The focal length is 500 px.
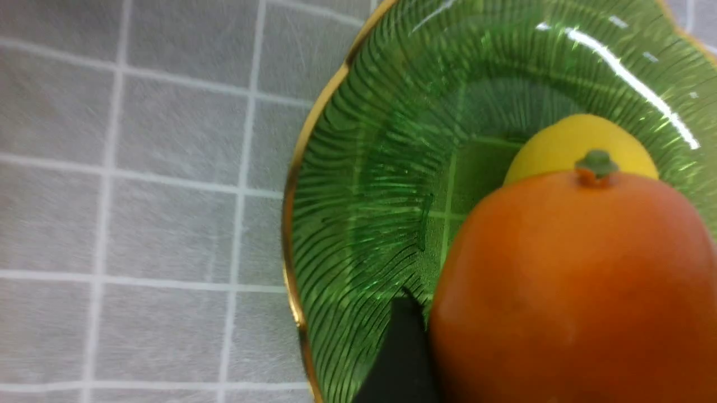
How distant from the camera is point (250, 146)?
21.8 centimetres

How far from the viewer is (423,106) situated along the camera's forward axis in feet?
0.757

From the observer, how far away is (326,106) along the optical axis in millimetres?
192

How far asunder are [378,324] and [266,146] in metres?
0.092

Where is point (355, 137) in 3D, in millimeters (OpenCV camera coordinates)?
(-2, -29, 210)

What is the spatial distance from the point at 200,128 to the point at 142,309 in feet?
0.253

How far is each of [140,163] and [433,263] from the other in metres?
0.133

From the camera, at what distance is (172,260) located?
0.678ft

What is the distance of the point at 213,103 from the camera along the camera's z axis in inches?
8.38

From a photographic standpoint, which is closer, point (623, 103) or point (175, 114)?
point (175, 114)

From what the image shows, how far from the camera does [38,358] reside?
0.189 metres

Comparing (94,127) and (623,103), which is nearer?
(94,127)

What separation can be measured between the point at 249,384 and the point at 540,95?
0.641 ft

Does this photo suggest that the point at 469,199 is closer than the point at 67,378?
No

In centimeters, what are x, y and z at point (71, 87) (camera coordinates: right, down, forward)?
(-10.9, -4.6, 19.3)

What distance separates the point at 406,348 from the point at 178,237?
0.145 metres

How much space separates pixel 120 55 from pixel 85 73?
0.014 m

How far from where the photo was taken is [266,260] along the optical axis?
221 mm

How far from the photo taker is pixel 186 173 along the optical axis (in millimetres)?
209

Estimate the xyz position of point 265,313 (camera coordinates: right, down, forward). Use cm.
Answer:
(-4.1, 4.6, 22.1)

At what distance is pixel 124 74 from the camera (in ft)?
0.654
